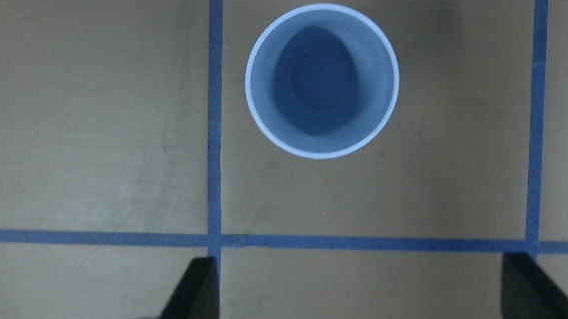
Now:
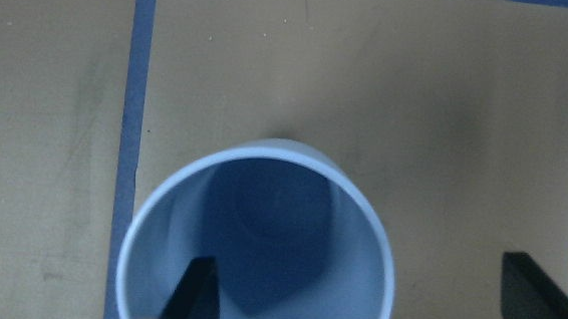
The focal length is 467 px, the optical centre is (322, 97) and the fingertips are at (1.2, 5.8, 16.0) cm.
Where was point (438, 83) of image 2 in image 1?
out of view
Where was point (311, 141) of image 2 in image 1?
[339, 38]
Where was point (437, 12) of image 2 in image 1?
out of view
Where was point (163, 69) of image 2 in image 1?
out of view
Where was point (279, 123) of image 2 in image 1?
[316, 28]
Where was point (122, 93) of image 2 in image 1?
[207, 16]
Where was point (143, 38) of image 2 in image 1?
out of view
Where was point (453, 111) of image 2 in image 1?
[436, 8]
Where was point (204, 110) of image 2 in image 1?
[264, 23]
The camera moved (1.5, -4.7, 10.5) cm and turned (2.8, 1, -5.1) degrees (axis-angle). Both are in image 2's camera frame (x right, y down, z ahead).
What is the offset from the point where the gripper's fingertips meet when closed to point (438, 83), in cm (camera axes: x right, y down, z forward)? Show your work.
Same point in image 1: out of view, so can't triangulate
Estimated depth ≈ 23.5 cm
Right of the camera = (x − centre x) × depth / focal length = (438 − 322) × 23.5 / 467 = 5.8 cm
Down from the camera = (y − centre y) × depth / focal length = (83 − 97) × 23.5 / 467 = -0.7 cm
From the fingertips = (right, down, depth) − fingertips = (5.8, -0.7, 23.5) − (1.2, 5.8, 16.0) = (4.6, -6.5, 7.5) cm
Would the fingertips close on that exact spot? no
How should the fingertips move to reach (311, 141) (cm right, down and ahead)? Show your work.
Same point in image 1: (339, 38)
Lens distortion: small
Without the rotation = (339, 38) rotated by (-2.8, -1, 5.1) degrees = (335, 62)
Disparity in y = 62 − 141 = -79 px
Pixels from centre = 62 − 97 = -35 px
Depth = (focal length × move down − pixels from centre × move ahead) / disparity = (467 × (-4.7) − (-35) × 10.5) / (-79) = (-2194.9 − (-367.5)) / (-79) = -1827.4 / (-79) = 23.1 cm
Right of the camera = (x − centre x) × depth / focal length = (311 − 322) × 23.1 / 467 = -0.5 cm
Down from the camera = (y − centre y) × depth / focal length = (141 − 97) × 23.1 / 467 = 2.2 cm
From the fingertips = (right, down, depth) − fingertips = (-0.5, 2.2, 23.1) − (1.2, 5.8, 16.0) = (-1.7, -3.6, 7.1) cm
Would the fingertips close on that exact spot? no
